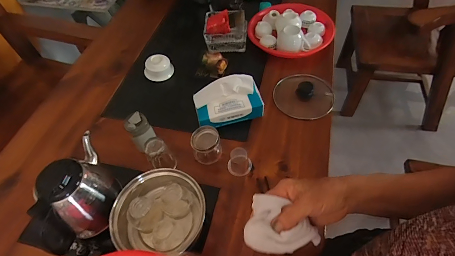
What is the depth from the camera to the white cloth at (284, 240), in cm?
33.4
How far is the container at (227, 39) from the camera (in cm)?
84.3
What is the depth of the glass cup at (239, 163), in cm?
59.6
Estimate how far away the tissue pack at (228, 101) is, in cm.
65.6
